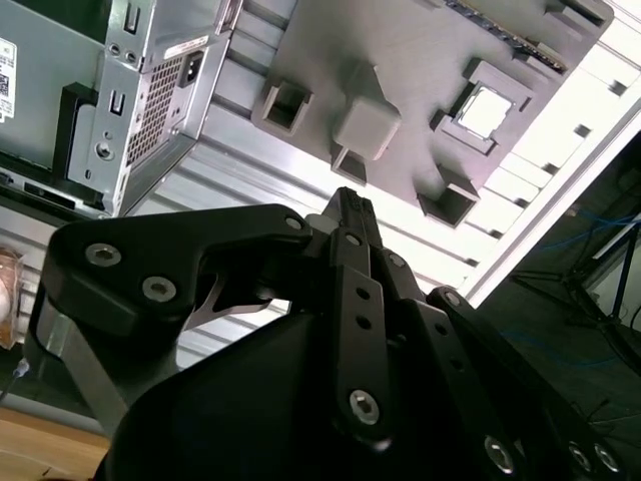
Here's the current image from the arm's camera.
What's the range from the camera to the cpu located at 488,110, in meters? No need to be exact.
0.32

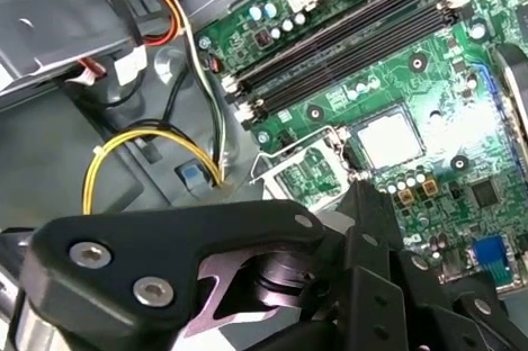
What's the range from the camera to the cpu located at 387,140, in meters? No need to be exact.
0.30

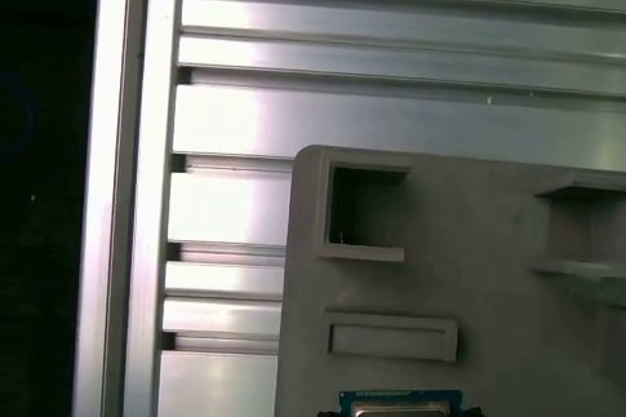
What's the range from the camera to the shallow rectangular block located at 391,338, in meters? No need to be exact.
0.22

